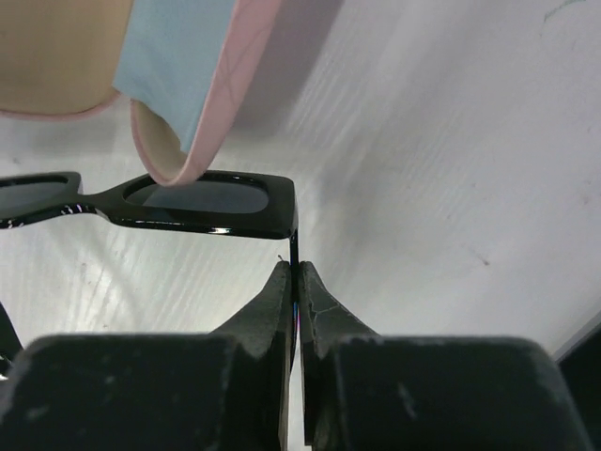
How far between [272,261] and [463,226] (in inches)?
3.73

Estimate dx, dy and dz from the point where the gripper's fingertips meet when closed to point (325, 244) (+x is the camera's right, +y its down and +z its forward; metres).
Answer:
(0.014, -0.008, 0.033)

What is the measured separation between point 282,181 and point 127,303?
131 mm

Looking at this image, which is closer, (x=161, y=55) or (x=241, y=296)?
(x=161, y=55)

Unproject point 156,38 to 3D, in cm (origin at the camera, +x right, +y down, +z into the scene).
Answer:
(-5.1, -6.7, 12.8)

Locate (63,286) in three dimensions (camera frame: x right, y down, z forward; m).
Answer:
(-0.133, 0.033, 0.204)

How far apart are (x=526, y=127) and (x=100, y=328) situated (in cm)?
24.7

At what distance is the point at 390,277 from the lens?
0.625ft

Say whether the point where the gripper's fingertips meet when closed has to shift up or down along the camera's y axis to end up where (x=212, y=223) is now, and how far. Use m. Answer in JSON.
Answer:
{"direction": "up", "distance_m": 0.018}

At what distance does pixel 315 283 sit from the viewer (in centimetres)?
11.6

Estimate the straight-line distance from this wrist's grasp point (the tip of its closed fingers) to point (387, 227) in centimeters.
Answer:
5.3

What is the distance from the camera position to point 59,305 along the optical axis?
0.21 m

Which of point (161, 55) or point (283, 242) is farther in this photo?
point (283, 242)

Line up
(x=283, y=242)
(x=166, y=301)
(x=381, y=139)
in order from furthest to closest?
1. (x=166, y=301)
2. (x=283, y=242)
3. (x=381, y=139)

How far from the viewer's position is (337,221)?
17.5 cm

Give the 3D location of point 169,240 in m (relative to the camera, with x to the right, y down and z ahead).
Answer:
(-0.066, 0.007, 0.185)

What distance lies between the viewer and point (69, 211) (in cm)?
11.9

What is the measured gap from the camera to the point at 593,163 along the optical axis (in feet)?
0.51

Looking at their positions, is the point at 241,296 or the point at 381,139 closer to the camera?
the point at 381,139

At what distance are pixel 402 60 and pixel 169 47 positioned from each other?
0.280 feet

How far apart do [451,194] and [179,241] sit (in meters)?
0.13

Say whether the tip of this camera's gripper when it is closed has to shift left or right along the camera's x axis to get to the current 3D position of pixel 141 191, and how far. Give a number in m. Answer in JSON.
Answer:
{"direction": "left", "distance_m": 0.054}

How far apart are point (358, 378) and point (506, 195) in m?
0.16

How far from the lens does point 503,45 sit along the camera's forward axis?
5.32 inches

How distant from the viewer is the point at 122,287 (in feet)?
0.66

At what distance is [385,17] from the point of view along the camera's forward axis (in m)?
0.13

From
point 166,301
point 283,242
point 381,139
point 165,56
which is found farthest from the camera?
point 166,301
